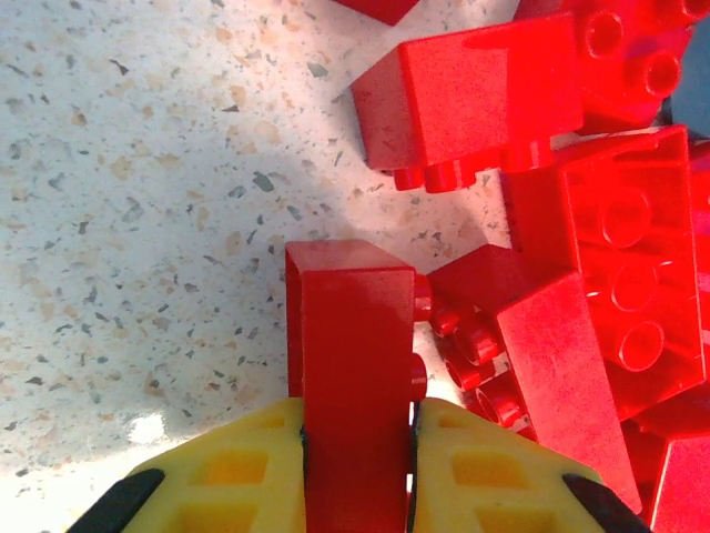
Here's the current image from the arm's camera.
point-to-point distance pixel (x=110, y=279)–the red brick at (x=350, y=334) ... 5.4 cm
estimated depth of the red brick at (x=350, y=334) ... 7.2 cm
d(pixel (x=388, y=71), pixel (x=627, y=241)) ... 6.5 cm
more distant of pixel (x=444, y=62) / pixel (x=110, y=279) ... Pixel (x=110, y=279)
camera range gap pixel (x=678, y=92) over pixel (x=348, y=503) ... 3.1 cm
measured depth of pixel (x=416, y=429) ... 7.5 cm
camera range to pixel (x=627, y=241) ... 9.4 cm
